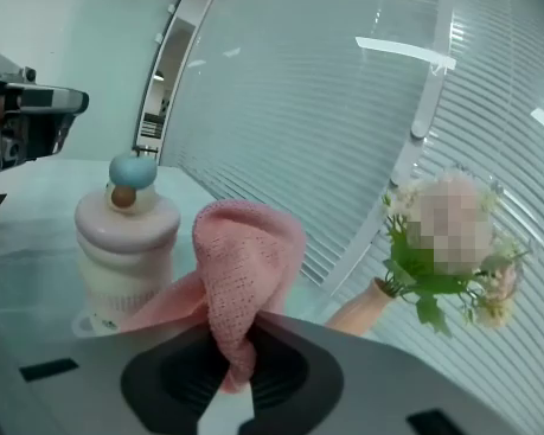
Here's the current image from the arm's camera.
**Question:** In this picture, how far from the camera is the cloth at (241, 276)?
**Answer:** 8.9 centimetres.

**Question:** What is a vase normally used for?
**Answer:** A vase is normally used for holding and displaying flowers.

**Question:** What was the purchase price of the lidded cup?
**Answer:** The photo cannot show its price.

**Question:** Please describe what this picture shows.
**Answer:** A robot gripper holds a pink cloth above a pale surface, with a white lidded cup bearing a blue ball-shaped ornament on the left and a tilted-looking vase of flowers on the right.

**Question:** What's the straight distance from the surface at (178, 77) over to the surface at (87, 123)?
**Answer:** 115.0 centimetres.

**Question:** depth of the container at (125, 247)
**Answer:** 7.0 centimetres.

